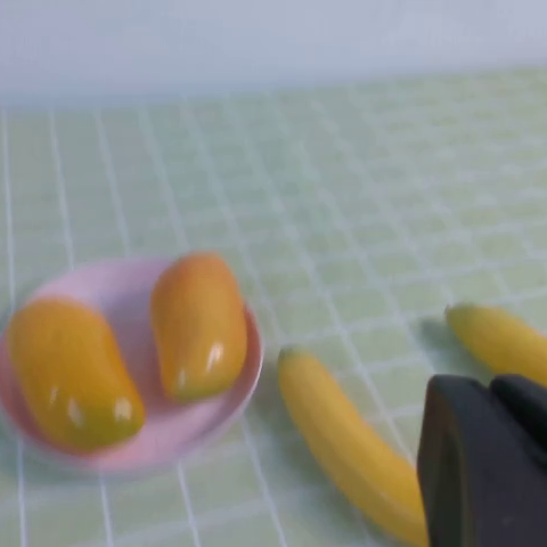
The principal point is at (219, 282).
Identify the banana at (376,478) and give its position relative to the camera as x, y, z in cm, using the axes x right, y down, z forward.
=> (8.9, 11.0, 39.0)
Please state where the mango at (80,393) is relative to the camera as three numbers (x, y, z) in cm, using axes x right, y down, z forward.
=> (-8.3, 6.7, 41.3)
